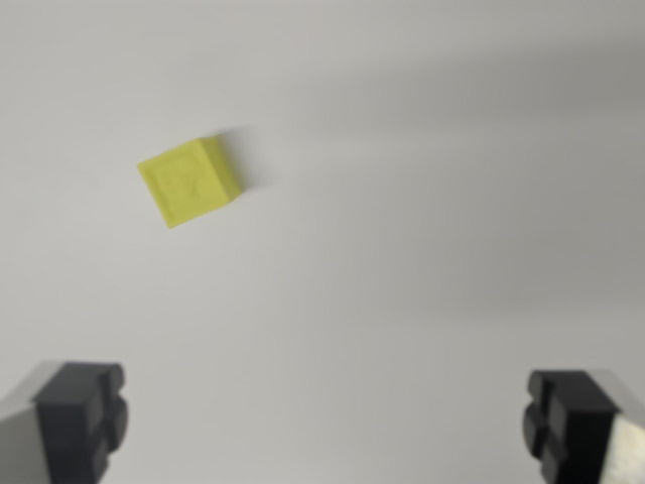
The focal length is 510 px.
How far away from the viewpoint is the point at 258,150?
436mm

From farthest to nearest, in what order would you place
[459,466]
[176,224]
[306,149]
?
[459,466], [306,149], [176,224]

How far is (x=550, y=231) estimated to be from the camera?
0.443 meters

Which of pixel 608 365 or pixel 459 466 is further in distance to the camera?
pixel 459 466

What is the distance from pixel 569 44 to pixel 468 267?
0.197 metres

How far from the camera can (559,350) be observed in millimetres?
467

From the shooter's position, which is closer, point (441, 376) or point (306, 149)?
point (306, 149)

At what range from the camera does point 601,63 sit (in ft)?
1.346

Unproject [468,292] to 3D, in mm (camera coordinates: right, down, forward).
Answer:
(123, 44, 459)

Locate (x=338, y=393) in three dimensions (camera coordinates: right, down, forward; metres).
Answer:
(0.007, 0.143, 0.487)

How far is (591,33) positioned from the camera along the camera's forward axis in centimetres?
40.6

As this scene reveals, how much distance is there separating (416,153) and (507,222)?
3.90 inches

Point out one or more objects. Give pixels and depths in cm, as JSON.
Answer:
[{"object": "yellow cube", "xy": [188, 180], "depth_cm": 39.5}, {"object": "white table", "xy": [423, 262], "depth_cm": 45.4}]

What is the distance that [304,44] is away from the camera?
41.5cm

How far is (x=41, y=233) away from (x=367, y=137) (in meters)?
0.302

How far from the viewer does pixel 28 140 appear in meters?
0.442

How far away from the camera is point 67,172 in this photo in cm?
44.7

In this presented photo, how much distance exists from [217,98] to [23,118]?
0.550 ft
